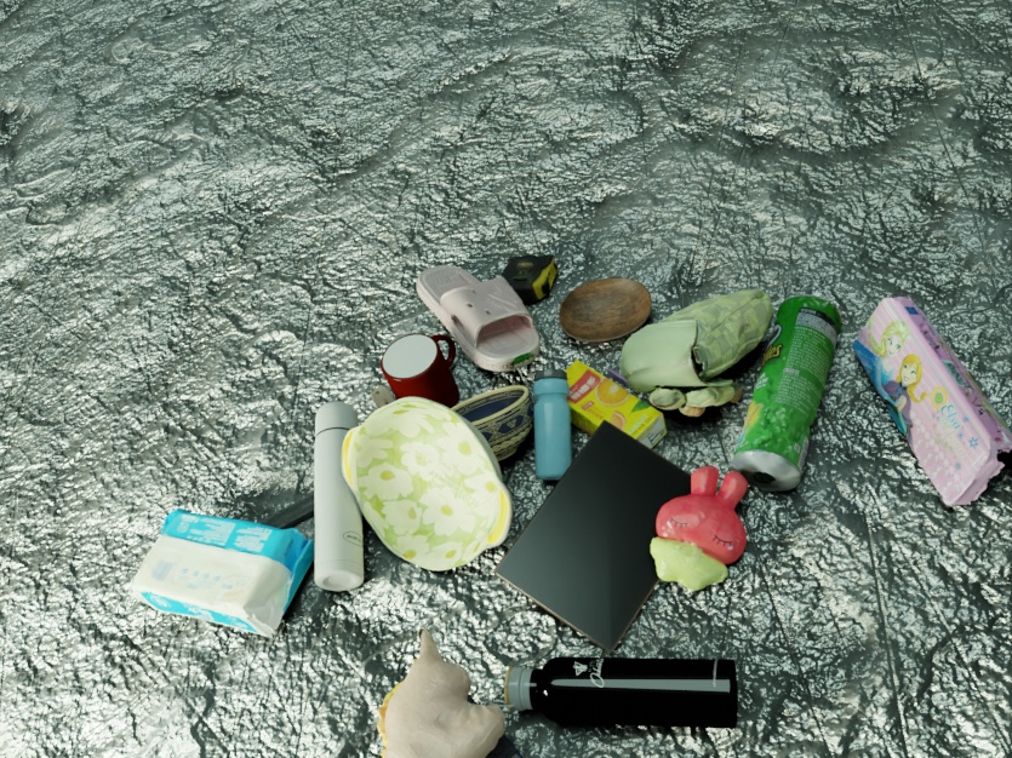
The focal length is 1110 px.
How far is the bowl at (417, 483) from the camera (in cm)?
119.3
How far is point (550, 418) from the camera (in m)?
1.206
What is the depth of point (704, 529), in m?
1.092
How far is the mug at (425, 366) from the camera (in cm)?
133.1
